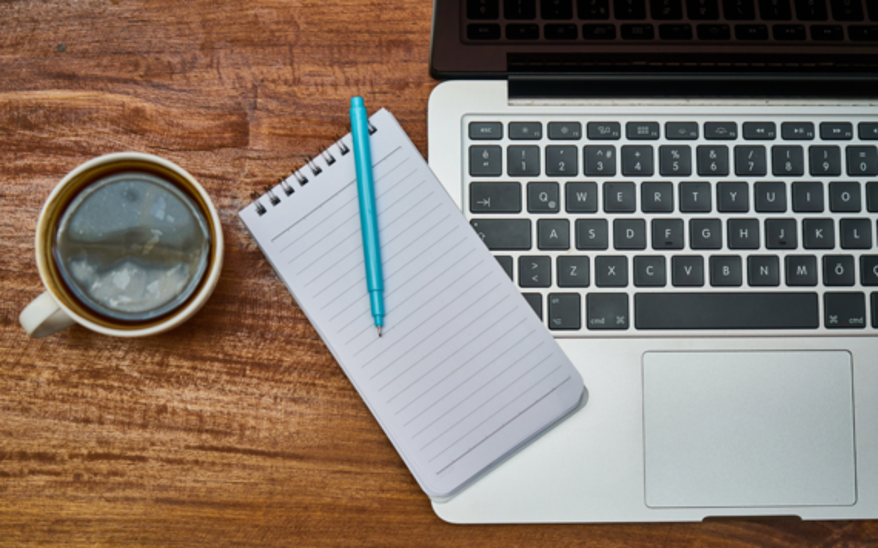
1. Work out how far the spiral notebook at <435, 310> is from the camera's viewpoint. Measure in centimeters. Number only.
43.5
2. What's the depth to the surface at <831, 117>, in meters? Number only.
0.446
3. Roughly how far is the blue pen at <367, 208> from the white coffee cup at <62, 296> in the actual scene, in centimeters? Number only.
15.0
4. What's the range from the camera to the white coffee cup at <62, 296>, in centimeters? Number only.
40.2
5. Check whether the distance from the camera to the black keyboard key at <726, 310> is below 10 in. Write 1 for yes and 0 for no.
0
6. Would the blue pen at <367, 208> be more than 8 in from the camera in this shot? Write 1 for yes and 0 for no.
1
